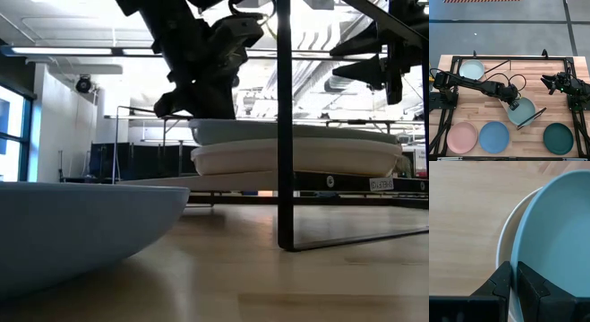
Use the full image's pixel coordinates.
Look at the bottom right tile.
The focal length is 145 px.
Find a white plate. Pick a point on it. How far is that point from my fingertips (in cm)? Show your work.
Where the fingertips would meet: pixel (514, 267), depth ≈ 11.0 cm
White plate: pixel (504, 246), depth ≈ 15.9 cm
Forward = object depth - fingertip depth = 15.9 - 11.0 = 4.9 cm
Right of the fingertips ≈ -0.7 cm
Down from the fingertips ≈ -1.5 cm
Distance = sqrt(forward^2 + right^2 + down^2) = sqrt(4.9^2 + (-0.7)^2 + (-1.5)^2) = 5.2 cm
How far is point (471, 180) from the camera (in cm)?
15.8
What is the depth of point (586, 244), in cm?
16.0
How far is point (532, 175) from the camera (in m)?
0.17
